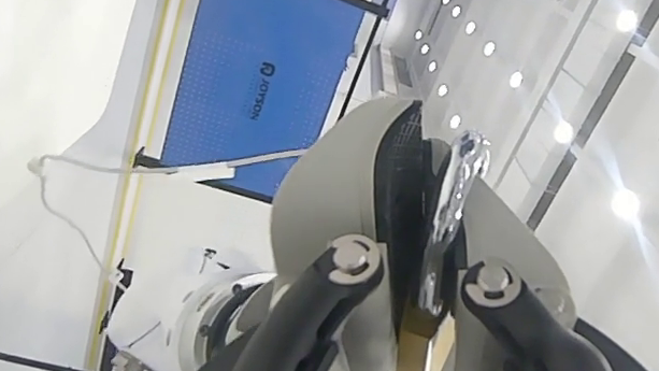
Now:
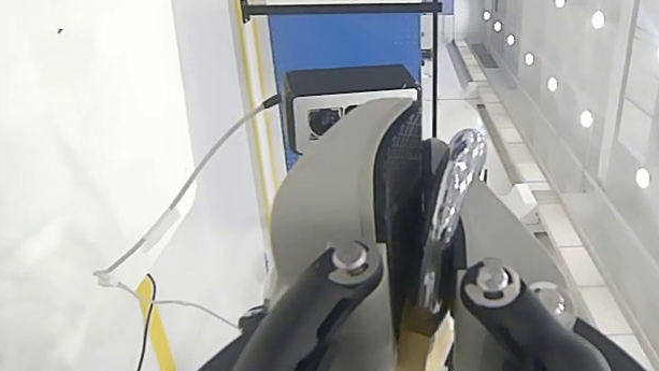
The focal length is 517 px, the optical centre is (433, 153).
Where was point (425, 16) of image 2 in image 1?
[368, 15]
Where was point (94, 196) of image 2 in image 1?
[20, 85]
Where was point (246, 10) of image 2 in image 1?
out of view
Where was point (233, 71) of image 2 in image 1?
out of view
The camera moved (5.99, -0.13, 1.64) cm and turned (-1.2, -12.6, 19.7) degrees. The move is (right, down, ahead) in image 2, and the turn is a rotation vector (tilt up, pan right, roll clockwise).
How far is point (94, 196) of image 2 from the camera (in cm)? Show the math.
Same point in image 1: (20, 85)
Lens distortion: too large to triangulate
Estimated depth ≈ 43.4 cm
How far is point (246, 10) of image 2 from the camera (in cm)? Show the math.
Same point in image 1: out of view, so can't triangulate
Estimated depth ≈ 309.0 cm
